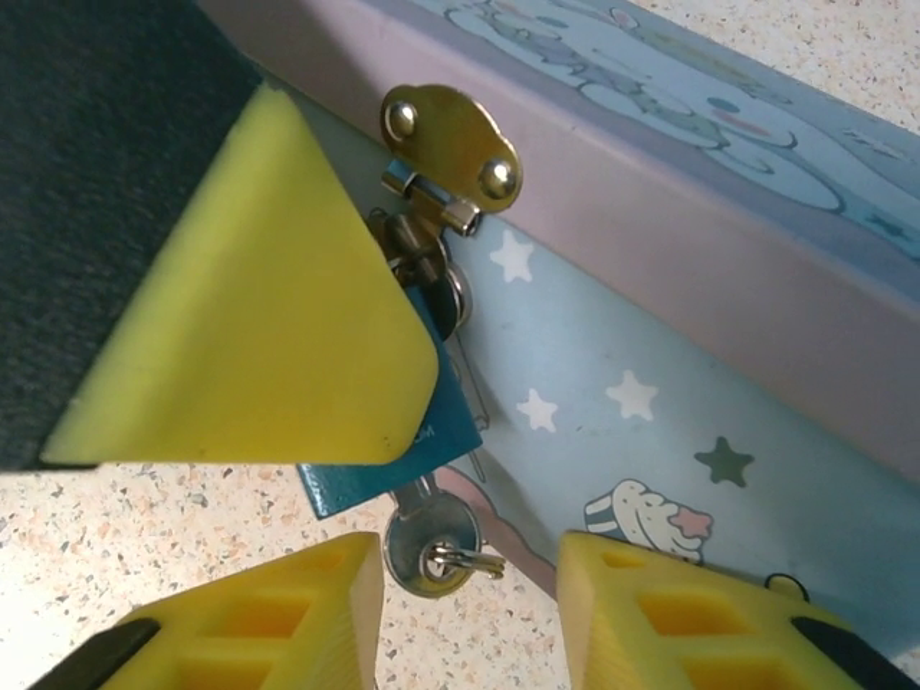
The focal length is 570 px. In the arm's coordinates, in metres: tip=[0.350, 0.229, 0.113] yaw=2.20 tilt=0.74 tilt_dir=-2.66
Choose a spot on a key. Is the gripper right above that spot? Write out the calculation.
Key: pixel (423, 551)
Going straight down, the gripper lands at: (470, 559)
Gap right in the picture ≈ -0.008 m
Gap up in the picture ≈ 0.002 m
Picture right, in the arm's axes = (cos(yaw), sin(yaw)) = (cos(2.20), sin(2.20)) = (-0.589, 0.808)
Picture up, in the arm's axes = (-sin(yaw), cos(yaw)) = (-0.808, -0.589)
Move = gap right * picture right + gap up * picture up = -0.008 * (-0.589, 0.808) + 0.002 * (-0.808, -0.589) = (0.003, -0.008) m
New position = tip + move = (0.350, 0.229) + (0.003, -0.008) = (0.353, 0.221) m
Distance to move = sqrt(0.003^2 + (-0.008)^2) = 0.009 m
Lined up (within 0.02 m)? 0.009 < 0.02, so yes
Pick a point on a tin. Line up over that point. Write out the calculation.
Tin: pixel (690, 360)
Going straight down, the gripper lands at: (470, 559)
Gap right in the picture ≈ 0.022 m
Gap up in the picture ≈ 0.026 m
Picture right, in the arm's axes = (cos(yaw), sin(yaw)) = (cos(2.20), sin(2.20)) = (-0.589, 0.808)
Picture up, in the arm's axes = (-sin(yaw), cos(yaw)) = (-0.808, -0.589)
Move = gap right * picture right + gap up * picture up = 0.022 * (-0.589, 0.808) + 0.026 * (-0.808, -0.589) = (-0.034, 0.002) m
New position = tip + move = (0.350, 0.229) + (-0.034, 0.002) = (0.316, 0.231) m
Distance to move = sqrt((-0.034)^2 + 0.002^2) = 0.034 m
Lined up to begin with (within 0.02 m)? 0.034 >= 0.02, so no
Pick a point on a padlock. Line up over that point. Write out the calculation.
Padlock: pixel (429, 417)
Going straight down, the gripper lands at: (470, 559)
Gap right in the picture ≈ -0.008 m
Gap up in the picture ≈ 0.019 m
Picture right, in the arm's axes = (cos(yaw), sin(yaw)) = (cos(2.20), sin(2.20)) = (-0.589, 0.808)
Picture up, in the arm's axes = (-sin(yaw), cos(yaw)) = (-0.808, -0.589)
Move = gap right * picture right + gap up * picture up = -0.008 * (-0.589, 0.808) + 0.019 * (-0.808, -0.589) = (-0.011, -0.018) m
New position = tip + move = (0.350, 0.229) + (-0.011, -0.018) = (0.339, 0.211) m
Distance to move = sqrt((-0.011)^2 + (-0.018)^2) = 0.021 m
Lined up to begin with (within 0.02 m)? 0.021 >= 0.02, so no
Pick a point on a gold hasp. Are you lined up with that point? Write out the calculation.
Gold hasp: pixel (449, 141)
Going straight down, the gripper lands at: (470, 559)
Gap right in the picture ≈ -0.007 m
Gap up in the picture ≈ 0.052 m
Picture right, in the arm's axes = (cos(yaw), sin(yaw)) = (cos(2.20), sin(2.20)) = (-0.589, 0.808)
Picture up, in the arm's axes = (-sin(yaw), cos(yaw)) = (-0.808, -0.589)
Move = gap right * picture right + gap up * picture up = -0.007 * (-0.589, 0.808) + 0.052 * (-0.808, -0.589) = (-0.038, -0.036) m
New position = tip + move = (0.350, 0.229) + (-0.038, -0.036) = (0.312, 0.193) m
Distance to move = sqrt((-0.038)^2 + (-0.036)^2) = 0.052 m
Lined up (within 0.02 m)? 0.052 >= 0.02, so no
